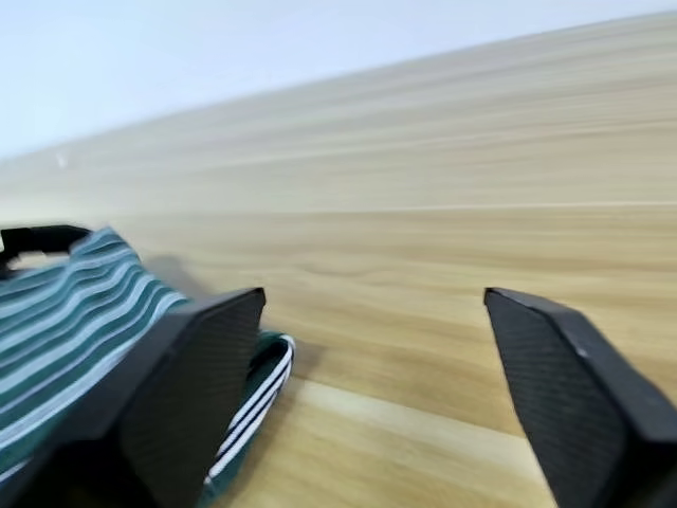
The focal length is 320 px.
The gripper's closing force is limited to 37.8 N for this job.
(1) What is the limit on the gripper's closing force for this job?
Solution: 37.8 N
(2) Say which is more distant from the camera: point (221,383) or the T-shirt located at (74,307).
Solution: The T-shirt located at (74,307).
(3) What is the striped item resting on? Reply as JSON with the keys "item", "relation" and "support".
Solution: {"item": "striped cloth", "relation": "on", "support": "wood-grain surface"}
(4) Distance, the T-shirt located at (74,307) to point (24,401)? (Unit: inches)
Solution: 2.6 inches.
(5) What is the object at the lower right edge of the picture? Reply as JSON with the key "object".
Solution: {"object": "dark gripper finger"}
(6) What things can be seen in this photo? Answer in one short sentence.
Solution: A green and white striped cloth, a wood-grain surface, two dark gripper fingers, part of a black object and a pale background.
